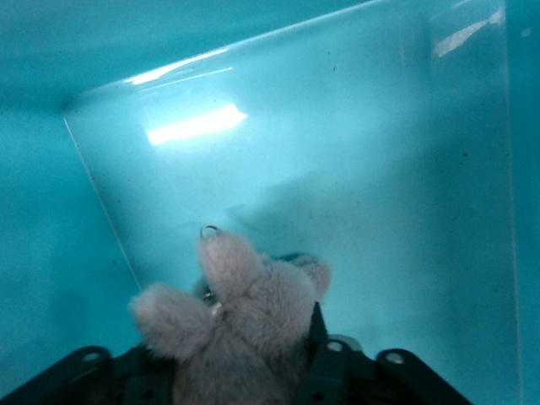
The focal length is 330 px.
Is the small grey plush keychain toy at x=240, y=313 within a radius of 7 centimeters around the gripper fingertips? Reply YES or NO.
YES
